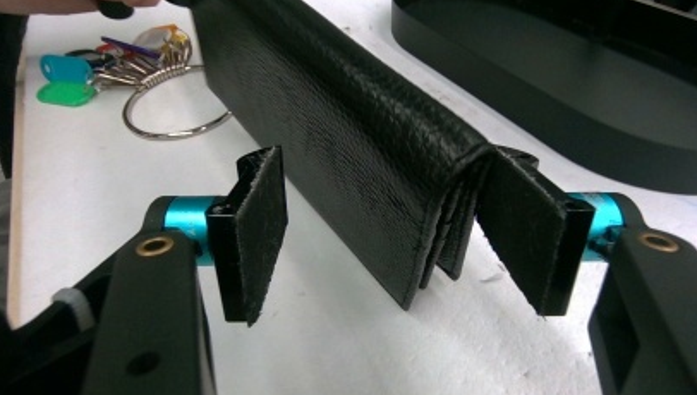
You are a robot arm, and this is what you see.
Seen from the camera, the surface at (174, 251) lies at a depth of 6.9 cm.
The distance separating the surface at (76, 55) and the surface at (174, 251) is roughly 33.6 cm.
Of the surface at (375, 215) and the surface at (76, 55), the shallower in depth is the surface at (375, 215).
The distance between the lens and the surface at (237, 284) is 7.7 cm.
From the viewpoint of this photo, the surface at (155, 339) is 5.1 cm away.
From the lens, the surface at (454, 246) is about 11.9 cm away.
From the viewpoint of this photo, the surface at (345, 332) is 15.3 cm away.
